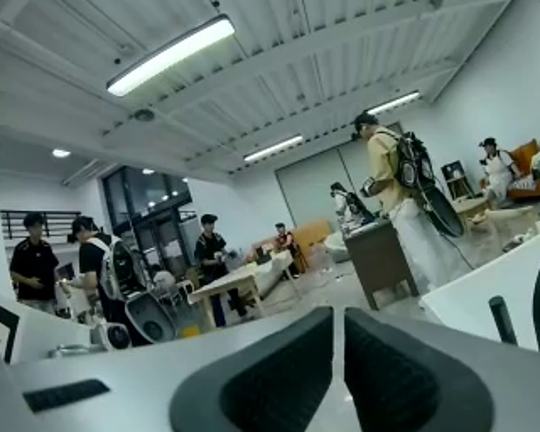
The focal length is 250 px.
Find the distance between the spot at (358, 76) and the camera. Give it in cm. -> The spot at (358, 76) has a depth from the camera of 350.3 cm.
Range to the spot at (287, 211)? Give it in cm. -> In this image, the depth of the spot at (287, 211) is roughly 506.2 cm.
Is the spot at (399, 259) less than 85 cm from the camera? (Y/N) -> N
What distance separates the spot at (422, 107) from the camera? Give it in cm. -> The range from the camera to the spot at (422, 107) is 410.1 cm.
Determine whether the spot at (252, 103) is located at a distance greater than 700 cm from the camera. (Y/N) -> N
